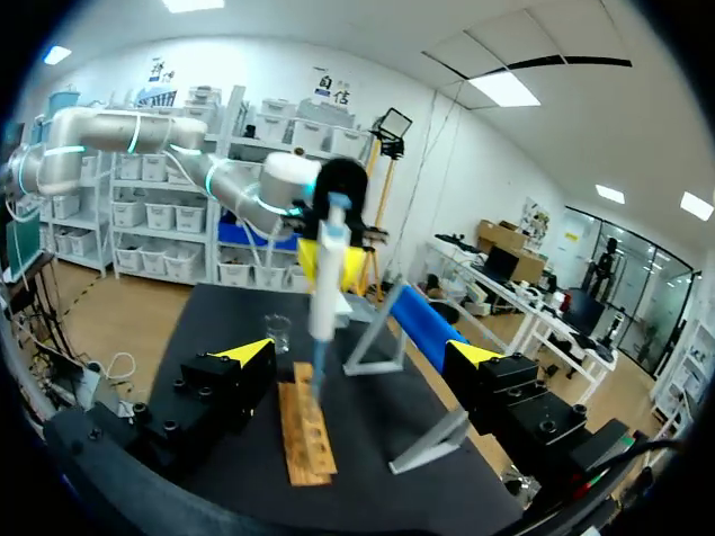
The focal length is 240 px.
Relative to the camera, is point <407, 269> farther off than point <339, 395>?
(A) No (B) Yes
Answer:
B
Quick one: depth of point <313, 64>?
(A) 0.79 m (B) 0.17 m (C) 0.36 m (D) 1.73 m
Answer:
D
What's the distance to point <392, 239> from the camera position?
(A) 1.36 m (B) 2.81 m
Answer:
B
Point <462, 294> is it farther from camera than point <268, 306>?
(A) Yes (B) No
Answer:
A
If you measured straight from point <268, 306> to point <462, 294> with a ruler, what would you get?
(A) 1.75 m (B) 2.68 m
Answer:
B
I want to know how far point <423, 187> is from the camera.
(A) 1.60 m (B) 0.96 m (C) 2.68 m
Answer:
C
